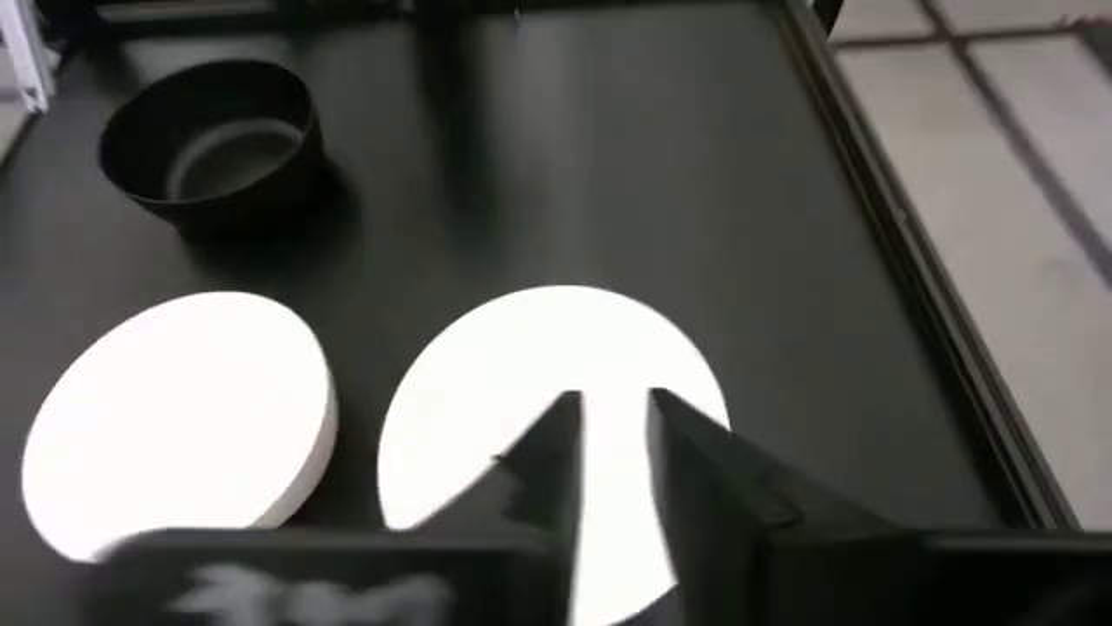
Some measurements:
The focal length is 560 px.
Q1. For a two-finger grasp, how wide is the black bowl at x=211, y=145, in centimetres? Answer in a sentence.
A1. The black bowl at x=211, y=145 is approximately 16 centimetres in width.

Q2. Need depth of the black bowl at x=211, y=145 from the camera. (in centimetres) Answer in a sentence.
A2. The distance from the camera to the black bowl at x=211, y=145 is 49 centimetres.

